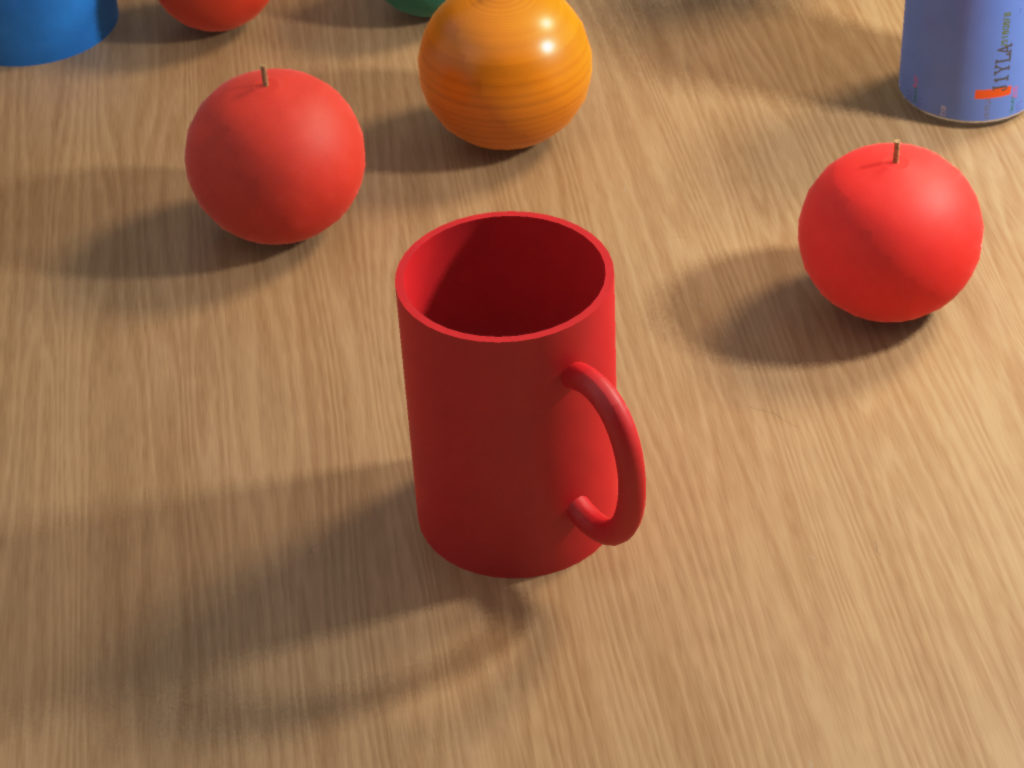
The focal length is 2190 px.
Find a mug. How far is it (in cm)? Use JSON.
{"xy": [516, 397], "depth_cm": 75.9}
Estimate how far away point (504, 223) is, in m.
0.803
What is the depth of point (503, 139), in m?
1.009
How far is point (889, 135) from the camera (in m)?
1.032
